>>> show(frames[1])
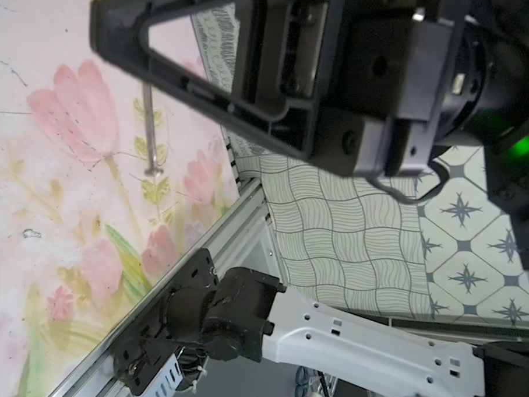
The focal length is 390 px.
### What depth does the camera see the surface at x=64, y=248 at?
0.369 m.

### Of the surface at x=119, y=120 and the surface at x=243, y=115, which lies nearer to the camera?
The surface at x=243, y=115.

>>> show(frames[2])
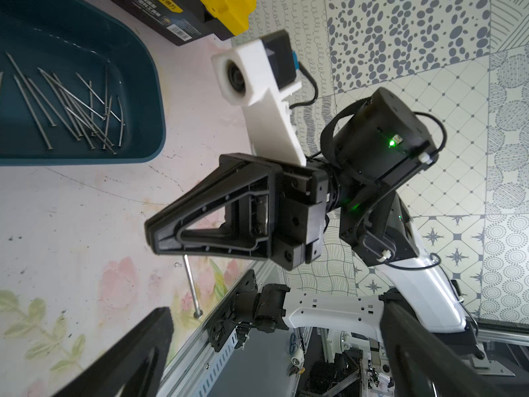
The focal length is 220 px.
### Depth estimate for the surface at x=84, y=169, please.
0.301 m.

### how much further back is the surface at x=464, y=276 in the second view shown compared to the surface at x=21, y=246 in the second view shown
0.363 m.

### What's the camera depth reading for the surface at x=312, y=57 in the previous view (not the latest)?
0.135 m.

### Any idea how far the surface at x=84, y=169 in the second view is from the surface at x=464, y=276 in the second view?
0.897 m.

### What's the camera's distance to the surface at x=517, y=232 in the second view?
0.527 m.

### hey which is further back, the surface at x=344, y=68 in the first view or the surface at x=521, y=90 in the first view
The surface at x=521, y=90 in the first view.

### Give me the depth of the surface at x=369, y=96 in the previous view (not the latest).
0.134 m.

